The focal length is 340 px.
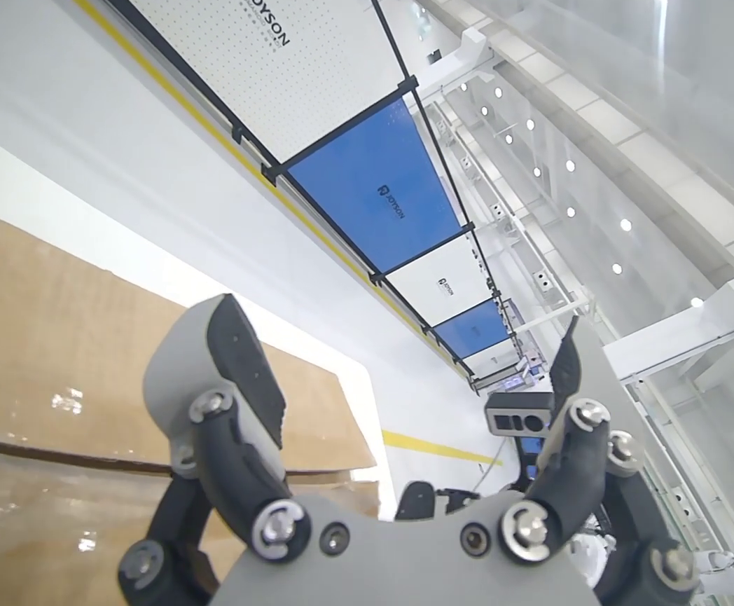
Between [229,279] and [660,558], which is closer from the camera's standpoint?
[660,558]

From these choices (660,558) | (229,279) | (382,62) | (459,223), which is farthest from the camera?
(459,223)

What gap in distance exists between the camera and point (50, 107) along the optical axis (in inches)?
45.56

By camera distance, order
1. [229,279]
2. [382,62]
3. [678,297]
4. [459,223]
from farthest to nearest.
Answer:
[678,297] → [459,223] → [382,62] → [229,279]

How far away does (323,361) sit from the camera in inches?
27.19

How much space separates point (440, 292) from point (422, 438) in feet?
5.488

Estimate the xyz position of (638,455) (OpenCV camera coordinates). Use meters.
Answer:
(0.063, 0.036, 0.069)

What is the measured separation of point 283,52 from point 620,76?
6.094 metres

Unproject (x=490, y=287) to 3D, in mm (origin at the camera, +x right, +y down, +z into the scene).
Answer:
(1442, -181, 3782)

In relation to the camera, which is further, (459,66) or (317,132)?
(459,66)

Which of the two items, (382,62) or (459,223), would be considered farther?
(459,223)

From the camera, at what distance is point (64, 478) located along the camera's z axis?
0.154 meters

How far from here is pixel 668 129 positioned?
183.91 inches

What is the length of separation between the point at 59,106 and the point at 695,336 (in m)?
7.058

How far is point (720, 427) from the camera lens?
16.161ft

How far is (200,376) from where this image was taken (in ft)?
0.271

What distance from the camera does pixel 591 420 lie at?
74 millimetres

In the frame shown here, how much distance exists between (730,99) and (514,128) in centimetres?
358.0

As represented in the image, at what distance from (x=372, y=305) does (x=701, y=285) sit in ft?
18.766

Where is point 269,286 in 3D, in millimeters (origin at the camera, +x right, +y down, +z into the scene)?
(-509, -85, 1817)

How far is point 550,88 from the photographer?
5.839 m

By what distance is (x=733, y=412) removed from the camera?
4.761 m

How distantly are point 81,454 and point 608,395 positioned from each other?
215 millimetres
